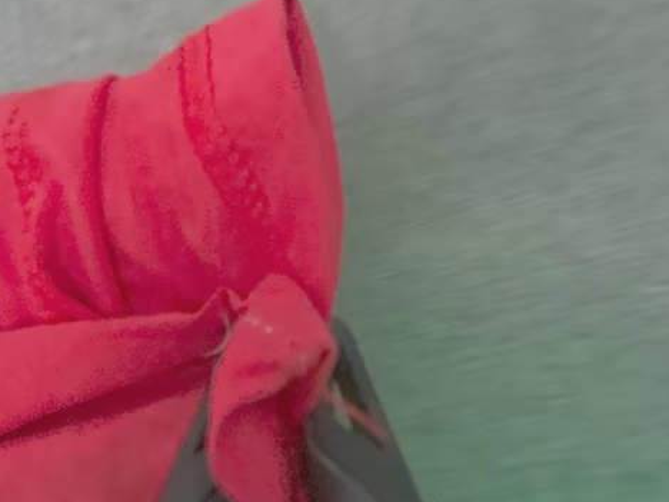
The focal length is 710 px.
depth reading for the spot at <656, 243> - 110 millimetres
real distance the spot at <50, 322> to the spot at <42, 57> - 53 millimetres
the spot at <569, 481>/the spot at <42, 57> closer to camera - The spot at <569, 481>
